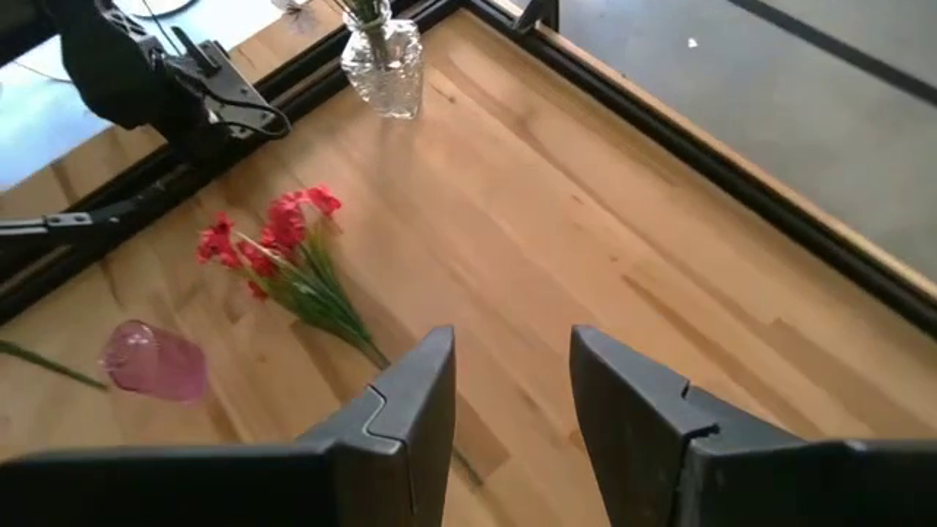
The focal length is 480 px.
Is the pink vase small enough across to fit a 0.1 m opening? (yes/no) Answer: Yes.
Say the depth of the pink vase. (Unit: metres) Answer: 0.397
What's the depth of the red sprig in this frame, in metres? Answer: 0.474
